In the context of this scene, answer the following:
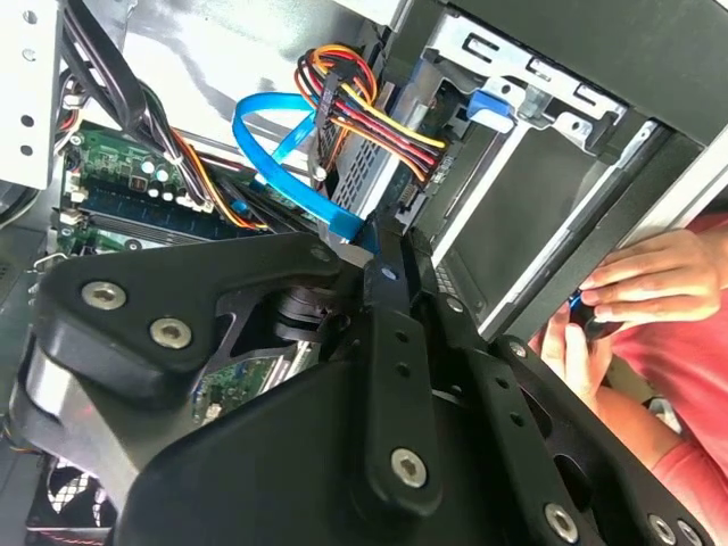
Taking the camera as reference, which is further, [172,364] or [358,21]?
[358,21]

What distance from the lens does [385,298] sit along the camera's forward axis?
10.7 centimetres

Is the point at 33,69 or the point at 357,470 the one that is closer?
the point at 357,470

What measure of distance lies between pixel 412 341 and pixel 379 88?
0.165 meters

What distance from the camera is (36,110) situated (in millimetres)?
134

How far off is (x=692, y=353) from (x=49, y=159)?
2.615ft

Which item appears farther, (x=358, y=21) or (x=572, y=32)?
(x=358, y=21)

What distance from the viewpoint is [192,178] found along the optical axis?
253 mm

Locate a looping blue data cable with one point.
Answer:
(286, 148)

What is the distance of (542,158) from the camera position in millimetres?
238

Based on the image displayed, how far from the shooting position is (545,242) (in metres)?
0.202

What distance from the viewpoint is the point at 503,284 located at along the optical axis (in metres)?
0.230

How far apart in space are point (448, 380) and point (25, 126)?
0.475 feet

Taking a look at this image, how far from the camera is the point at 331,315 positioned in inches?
4.49

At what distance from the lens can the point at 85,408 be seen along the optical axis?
65 mm

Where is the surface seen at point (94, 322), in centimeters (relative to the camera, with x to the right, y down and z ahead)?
(-3.8, 0.7, 6.4)

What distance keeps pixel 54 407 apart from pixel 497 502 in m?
0.071

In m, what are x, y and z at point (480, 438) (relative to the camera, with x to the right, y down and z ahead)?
(0.021, 0.030, 0.081)
